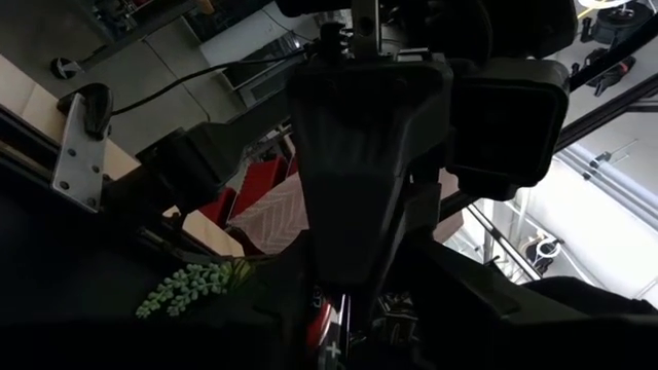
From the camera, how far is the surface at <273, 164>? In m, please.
Around 1.84 m.
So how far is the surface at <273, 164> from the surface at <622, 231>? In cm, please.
255 cm or so.
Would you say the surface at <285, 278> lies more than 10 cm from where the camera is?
no
